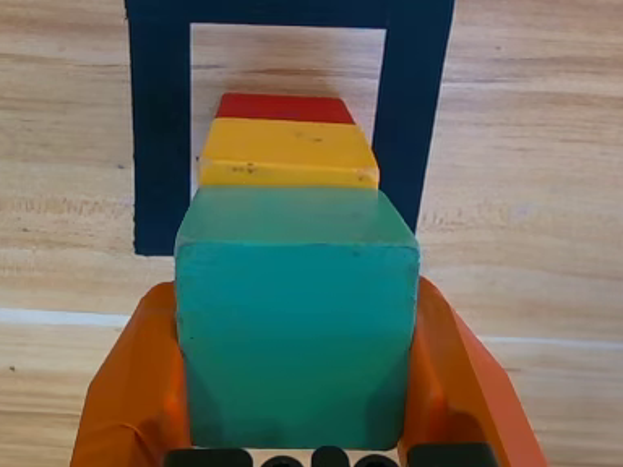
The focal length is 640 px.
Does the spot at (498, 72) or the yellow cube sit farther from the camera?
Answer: spot at (498, 72)
